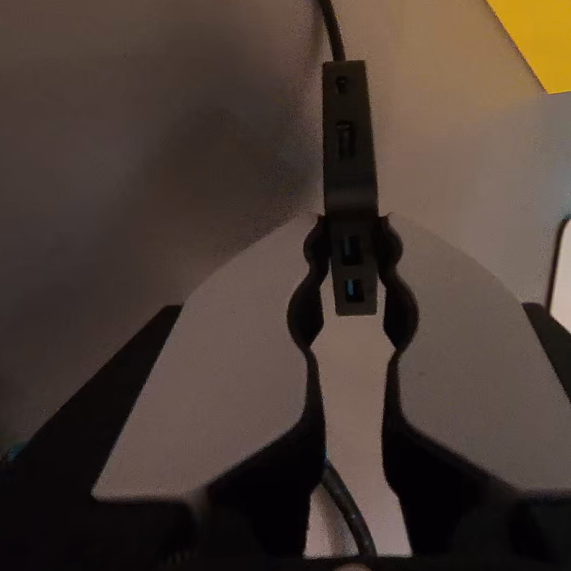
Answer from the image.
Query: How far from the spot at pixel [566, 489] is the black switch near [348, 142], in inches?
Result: about 3.4 in
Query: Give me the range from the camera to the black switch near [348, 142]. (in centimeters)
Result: about 12.0 cm
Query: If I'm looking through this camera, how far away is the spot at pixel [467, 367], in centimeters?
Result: about 8.0 cm
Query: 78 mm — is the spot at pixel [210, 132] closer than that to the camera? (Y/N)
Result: N
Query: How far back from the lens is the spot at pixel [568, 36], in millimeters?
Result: about 266 mm
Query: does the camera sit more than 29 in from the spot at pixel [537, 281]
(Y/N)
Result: N
